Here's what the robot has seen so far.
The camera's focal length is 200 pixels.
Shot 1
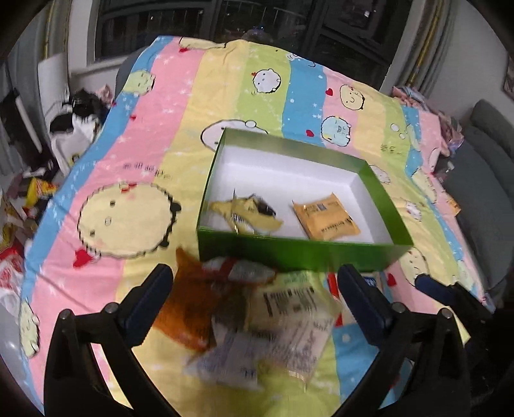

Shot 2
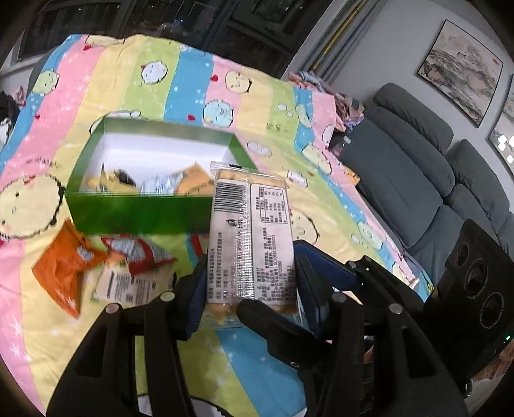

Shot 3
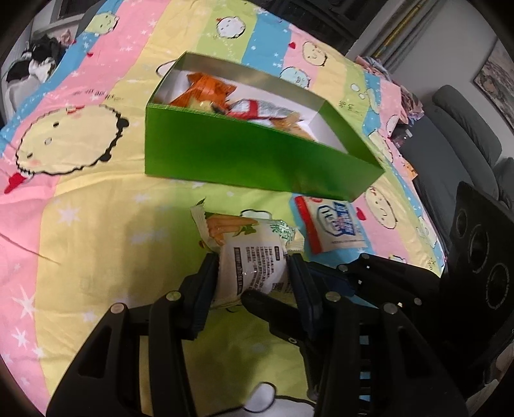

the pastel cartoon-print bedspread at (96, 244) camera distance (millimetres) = 106
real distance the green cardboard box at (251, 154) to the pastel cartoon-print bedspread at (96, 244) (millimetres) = 142
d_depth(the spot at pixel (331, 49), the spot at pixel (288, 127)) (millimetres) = 240
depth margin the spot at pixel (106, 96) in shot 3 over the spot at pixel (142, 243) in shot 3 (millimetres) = 53
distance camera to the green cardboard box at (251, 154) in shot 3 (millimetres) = 158
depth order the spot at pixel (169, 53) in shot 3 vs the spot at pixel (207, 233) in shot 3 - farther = spot at pixel (169, 53) in shot 3
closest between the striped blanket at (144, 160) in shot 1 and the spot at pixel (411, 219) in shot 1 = striped blanket at (144, 160) in shot 1
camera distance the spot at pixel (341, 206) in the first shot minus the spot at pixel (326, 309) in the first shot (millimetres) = 124
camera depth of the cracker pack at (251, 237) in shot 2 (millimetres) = 114
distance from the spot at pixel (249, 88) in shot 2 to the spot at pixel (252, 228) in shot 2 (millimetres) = 628
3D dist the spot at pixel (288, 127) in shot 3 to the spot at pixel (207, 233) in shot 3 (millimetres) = 196
